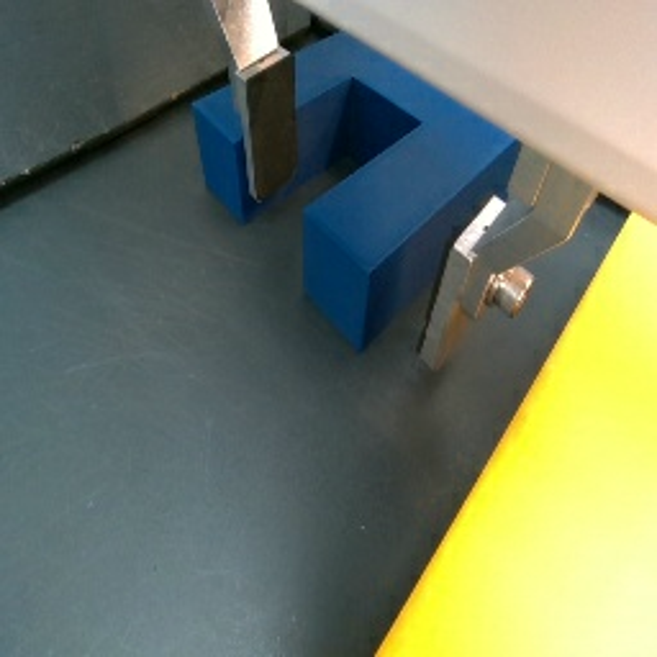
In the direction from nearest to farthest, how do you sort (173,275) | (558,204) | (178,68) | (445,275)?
1. (558,204)
2. (445,275)
3. (173,275)
4. (178,68)

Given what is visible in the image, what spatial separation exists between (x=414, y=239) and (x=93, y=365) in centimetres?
11.3

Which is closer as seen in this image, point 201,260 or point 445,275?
point 445,275

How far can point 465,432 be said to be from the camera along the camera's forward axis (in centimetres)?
12.9

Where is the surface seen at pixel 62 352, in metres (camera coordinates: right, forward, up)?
(-0.090, 0.139, -0.006)

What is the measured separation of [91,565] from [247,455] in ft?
0.151

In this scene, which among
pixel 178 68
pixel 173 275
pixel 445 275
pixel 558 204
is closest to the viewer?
pixel 558 204

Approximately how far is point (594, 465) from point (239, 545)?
8.7 cm

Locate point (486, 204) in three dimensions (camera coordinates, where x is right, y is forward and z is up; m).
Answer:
(0.046, 0.111, 0.027)

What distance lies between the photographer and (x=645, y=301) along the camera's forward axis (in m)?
0.107

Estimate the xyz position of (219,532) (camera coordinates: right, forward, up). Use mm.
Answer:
(-28, 111, -42)

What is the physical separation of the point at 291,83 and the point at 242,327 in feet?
0.254

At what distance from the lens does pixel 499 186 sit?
7.44 inches

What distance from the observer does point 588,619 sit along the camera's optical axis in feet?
0.229

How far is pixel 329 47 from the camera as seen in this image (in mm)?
199

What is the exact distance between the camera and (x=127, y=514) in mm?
113

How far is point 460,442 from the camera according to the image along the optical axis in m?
0.127

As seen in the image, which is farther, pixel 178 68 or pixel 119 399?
pixel 178 68

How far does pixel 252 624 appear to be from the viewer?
0.101 m

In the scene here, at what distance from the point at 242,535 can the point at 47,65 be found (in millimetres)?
179

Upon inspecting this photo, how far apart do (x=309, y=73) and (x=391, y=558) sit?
15.3 cm

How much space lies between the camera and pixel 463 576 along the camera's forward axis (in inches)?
2.86

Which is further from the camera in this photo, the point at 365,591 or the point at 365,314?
the point at 365,314
